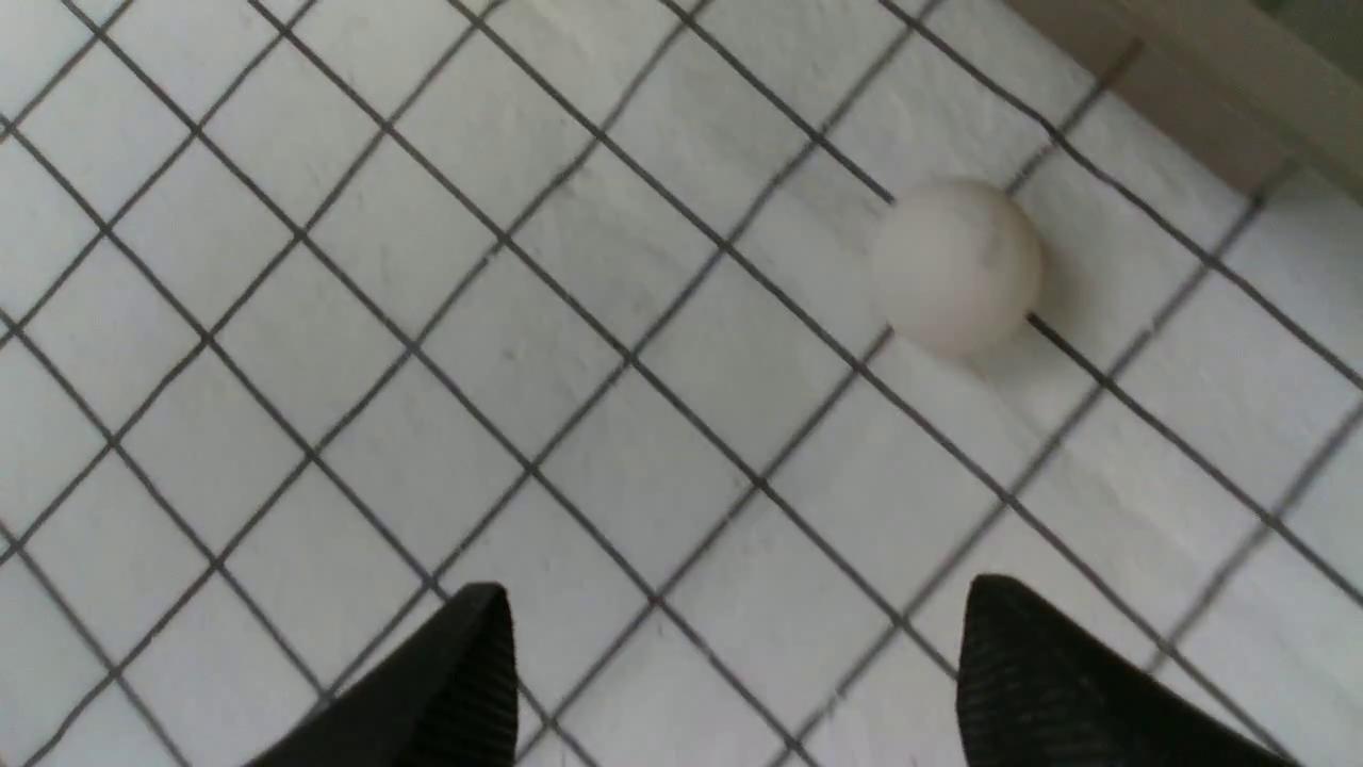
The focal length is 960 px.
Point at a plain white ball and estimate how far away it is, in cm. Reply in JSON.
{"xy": [958, 246], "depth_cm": 22.3}
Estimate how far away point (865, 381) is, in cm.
25.3
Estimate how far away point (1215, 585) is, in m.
0.234
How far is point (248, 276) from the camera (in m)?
0.282
